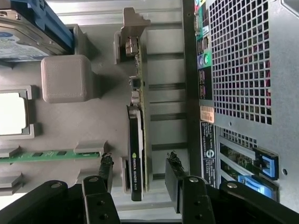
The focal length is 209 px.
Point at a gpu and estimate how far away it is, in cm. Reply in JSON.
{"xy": [137, 153], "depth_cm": 19.3}
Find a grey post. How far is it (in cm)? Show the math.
Pixel: (65, 78)
Edges: (67, 55), (71, 102)
Size in the image = sqrt((71 - 67)^2 + (102 - 55)^2) = 47 px
Physical size ≈ 2.9 cm
Depth = focal length * physical size / size in the image = 209 * 2.9 / 47 = 12.9 cm
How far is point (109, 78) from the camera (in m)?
0.267
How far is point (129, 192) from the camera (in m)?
0.221
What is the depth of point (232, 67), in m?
0.177
